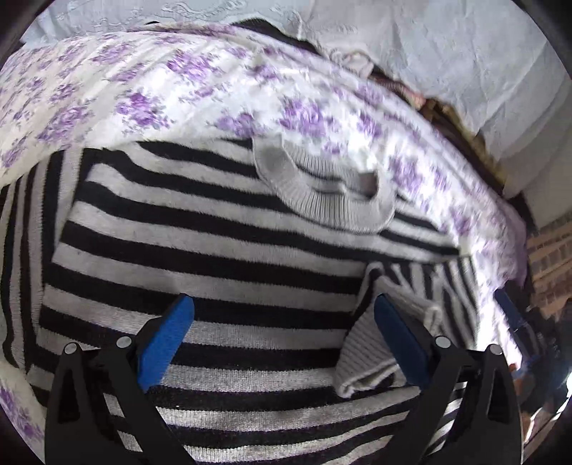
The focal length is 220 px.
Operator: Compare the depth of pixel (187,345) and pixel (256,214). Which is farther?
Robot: Pixel (256,214).
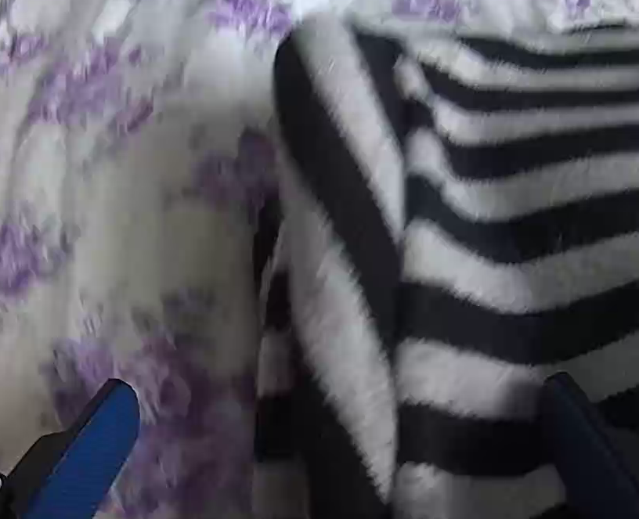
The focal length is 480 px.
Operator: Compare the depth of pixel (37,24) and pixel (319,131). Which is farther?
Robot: Pixel (37,24).
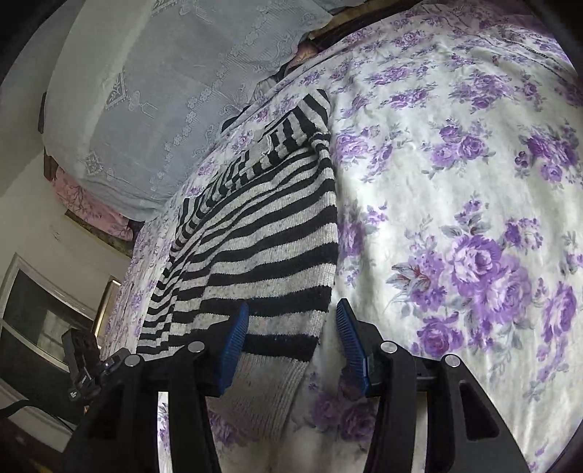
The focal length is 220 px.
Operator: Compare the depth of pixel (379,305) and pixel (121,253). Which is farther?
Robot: Pixel (121,253).
